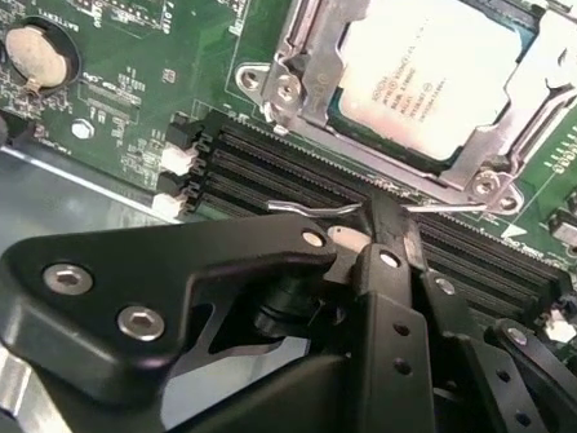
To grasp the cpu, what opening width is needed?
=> 0.049 m
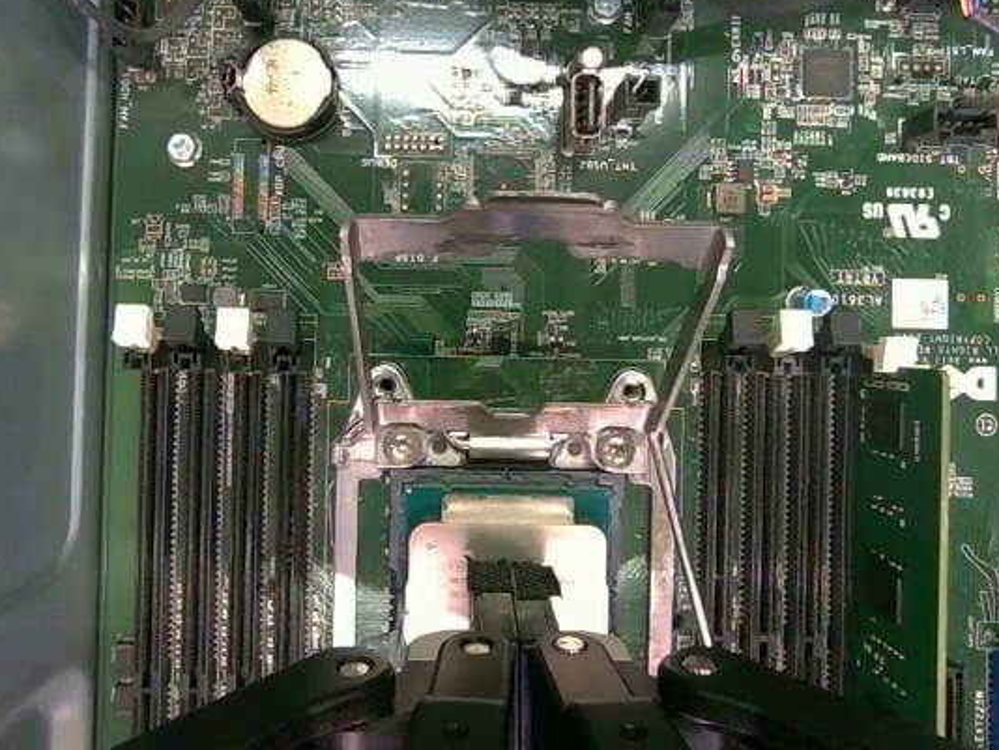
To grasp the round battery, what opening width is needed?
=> 0.022 m
